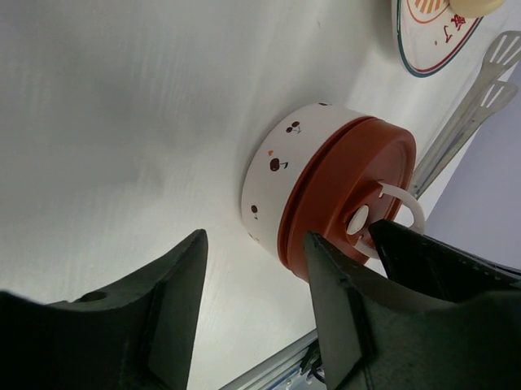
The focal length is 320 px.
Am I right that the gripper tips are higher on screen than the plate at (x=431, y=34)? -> No.
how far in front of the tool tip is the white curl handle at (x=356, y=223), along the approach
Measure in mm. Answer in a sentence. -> The forward distance from the fingertips along the approach axis to the white curl handle at (x=356, y=223) is 23 mm.
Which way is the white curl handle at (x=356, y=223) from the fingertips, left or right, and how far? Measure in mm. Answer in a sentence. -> Lining my fingers up with the white curl handle at (x=356, y=223) takes a sideways move of 55 mm to the right.
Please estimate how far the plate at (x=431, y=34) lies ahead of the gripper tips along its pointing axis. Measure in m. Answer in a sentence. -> The approach-axis offset between the TCP and the plate at (x=431, y=34) is 0.201 m.
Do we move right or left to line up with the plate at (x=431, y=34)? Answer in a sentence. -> With respect to the fingers, the plate at (x=431, y=34) is located on the right.
